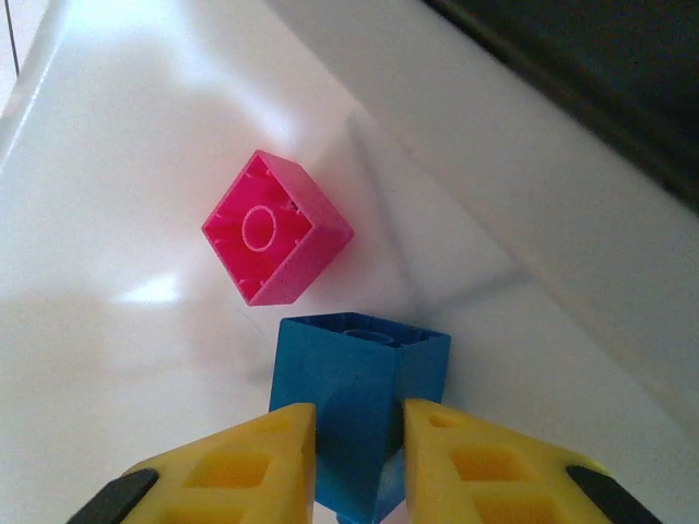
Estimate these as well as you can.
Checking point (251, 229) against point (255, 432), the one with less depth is point (255, 432).
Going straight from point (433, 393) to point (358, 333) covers 2.4 centimetres.
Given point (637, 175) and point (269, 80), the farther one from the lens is point (269, 80).
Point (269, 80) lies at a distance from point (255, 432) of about 12.3 centimetres.
